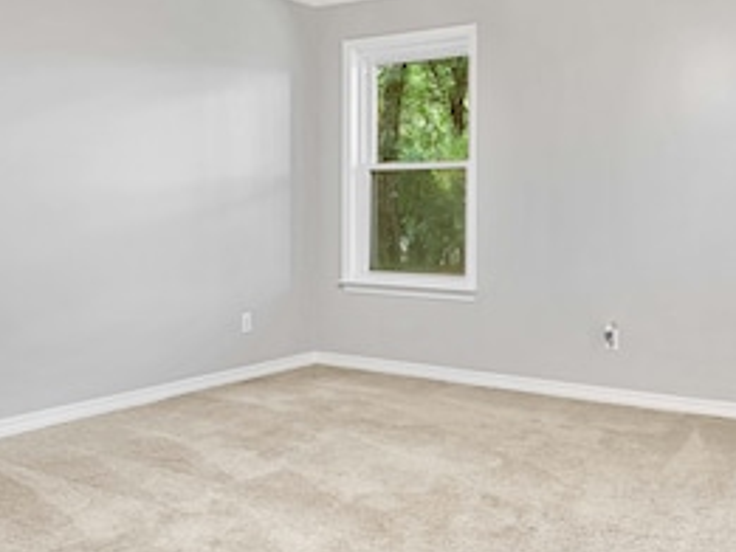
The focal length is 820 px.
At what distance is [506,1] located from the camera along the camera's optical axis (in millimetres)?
4804

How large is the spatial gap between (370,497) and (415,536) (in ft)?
1.39

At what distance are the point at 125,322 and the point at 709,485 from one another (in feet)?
10.2

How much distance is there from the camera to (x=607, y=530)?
275 cm

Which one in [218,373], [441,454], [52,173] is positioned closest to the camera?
[441,454]

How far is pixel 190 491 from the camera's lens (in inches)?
131

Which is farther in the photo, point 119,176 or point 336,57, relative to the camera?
point 336,57

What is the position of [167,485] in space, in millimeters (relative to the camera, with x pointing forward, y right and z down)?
(3404, -752, 805)

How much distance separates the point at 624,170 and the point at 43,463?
3160mm

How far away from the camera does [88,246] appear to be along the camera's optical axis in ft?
14.9

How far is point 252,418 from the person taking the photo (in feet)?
14.4

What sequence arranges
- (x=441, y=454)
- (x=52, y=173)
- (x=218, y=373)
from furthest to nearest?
(x=218, y=373), (x=52, y=173), (x=441, y=454)

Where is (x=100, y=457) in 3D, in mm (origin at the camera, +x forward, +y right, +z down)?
(3813, -1127, 771)

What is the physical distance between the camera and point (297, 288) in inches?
225

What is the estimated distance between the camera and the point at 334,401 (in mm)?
4701

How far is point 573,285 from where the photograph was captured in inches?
183

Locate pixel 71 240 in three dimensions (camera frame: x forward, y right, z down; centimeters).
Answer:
(445, -148, -20)

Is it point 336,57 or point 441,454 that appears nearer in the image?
point 441,454

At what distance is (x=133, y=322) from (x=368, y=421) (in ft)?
4.74

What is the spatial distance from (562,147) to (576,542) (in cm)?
259

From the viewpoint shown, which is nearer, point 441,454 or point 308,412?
point 441,454

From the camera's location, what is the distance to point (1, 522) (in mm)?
3091

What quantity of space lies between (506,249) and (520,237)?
119 mm
